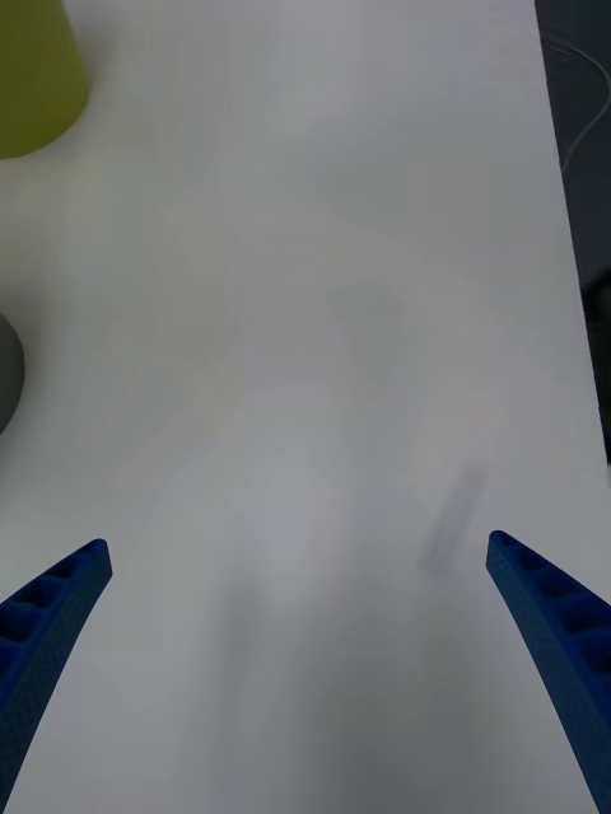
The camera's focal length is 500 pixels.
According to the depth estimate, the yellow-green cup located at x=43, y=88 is four hundred nineteen millimetres from the camera.
